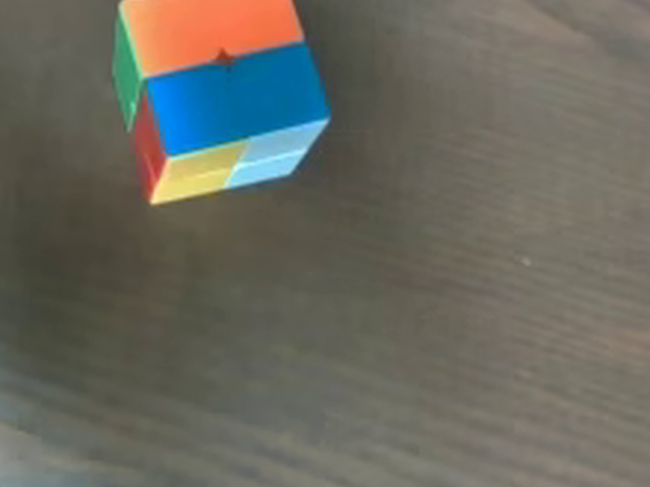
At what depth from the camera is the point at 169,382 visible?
296 mm

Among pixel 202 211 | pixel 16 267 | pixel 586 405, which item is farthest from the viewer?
pixel 586 405

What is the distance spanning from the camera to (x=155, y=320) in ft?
0.983

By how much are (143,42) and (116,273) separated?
0.075 metres

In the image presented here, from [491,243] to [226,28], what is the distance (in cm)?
12.0

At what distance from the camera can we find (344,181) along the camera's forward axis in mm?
328

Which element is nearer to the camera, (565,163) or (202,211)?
(202,211)

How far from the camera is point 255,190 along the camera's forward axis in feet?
1.045

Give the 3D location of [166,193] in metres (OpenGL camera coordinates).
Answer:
(-0.050, 0.016, -0.299)

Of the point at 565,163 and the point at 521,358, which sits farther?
the point at 565,163

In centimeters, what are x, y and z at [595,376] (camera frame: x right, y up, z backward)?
(8.7, -4.4, -33.5)

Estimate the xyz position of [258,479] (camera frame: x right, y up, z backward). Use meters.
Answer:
(-0.021, -0.073, -0.297)

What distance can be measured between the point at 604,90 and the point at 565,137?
0.024 meters

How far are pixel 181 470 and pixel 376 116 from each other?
0.136m

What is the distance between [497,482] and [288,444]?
0.069 m

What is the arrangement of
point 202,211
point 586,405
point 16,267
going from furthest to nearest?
point 586,405 → point 202,211 → point 16,267

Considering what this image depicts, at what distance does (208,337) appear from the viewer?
0.303 metres

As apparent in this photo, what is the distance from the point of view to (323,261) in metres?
0.319

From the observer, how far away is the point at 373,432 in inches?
12.22

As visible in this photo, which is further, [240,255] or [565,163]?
[565,163]

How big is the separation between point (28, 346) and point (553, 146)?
0.629 feet

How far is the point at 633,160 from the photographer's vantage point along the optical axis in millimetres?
359

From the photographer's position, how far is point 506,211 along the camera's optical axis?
341 millimetres
